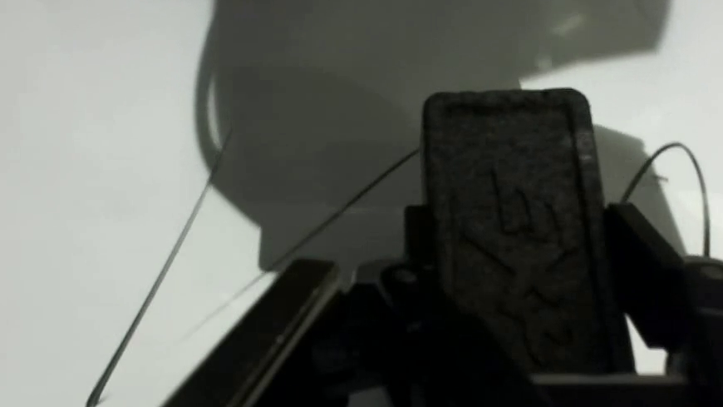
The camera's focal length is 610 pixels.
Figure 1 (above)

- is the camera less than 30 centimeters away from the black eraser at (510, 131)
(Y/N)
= Y.
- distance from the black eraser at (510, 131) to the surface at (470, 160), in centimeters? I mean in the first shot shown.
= 1.6
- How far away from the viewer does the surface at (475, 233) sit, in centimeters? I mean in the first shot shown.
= 16.3
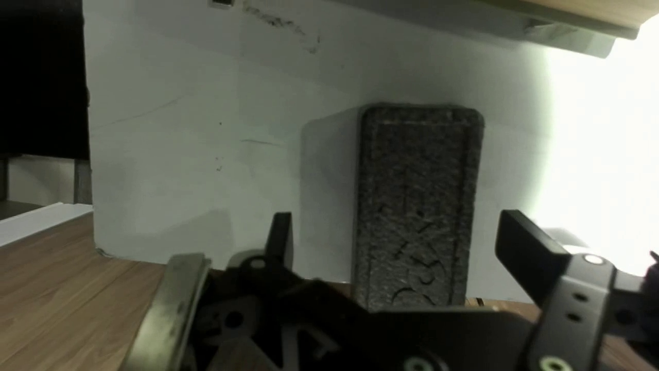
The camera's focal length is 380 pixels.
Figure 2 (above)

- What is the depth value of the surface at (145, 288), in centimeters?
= 76.6
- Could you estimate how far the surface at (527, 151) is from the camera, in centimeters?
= 18.5
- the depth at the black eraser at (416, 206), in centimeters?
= 17.7
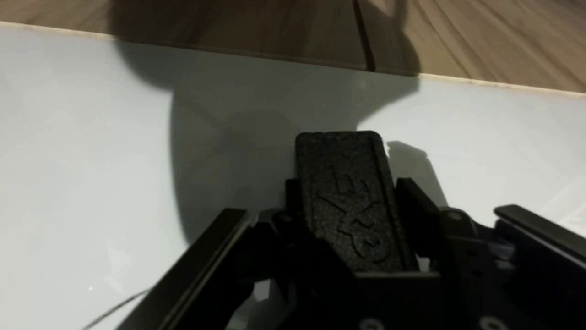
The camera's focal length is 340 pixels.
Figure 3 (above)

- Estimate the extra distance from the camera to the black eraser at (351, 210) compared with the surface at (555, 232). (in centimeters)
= 4.5
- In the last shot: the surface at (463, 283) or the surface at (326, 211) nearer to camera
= surface at (463, 283)
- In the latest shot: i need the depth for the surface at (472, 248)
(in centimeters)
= 9.9
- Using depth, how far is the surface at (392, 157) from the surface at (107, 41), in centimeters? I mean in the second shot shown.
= 15.6
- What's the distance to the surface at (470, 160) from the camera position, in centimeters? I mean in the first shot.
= 17.3
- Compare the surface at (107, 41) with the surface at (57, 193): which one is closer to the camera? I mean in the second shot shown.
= surface at (107, 41)
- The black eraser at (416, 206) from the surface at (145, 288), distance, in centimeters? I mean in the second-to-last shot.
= 74.6
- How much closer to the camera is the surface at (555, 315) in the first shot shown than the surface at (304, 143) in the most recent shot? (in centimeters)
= 2.9
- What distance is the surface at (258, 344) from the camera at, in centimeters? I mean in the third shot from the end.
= 10.3
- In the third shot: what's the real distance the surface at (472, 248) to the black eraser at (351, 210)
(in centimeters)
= 6.4
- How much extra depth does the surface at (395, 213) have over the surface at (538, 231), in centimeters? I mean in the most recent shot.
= 4.4
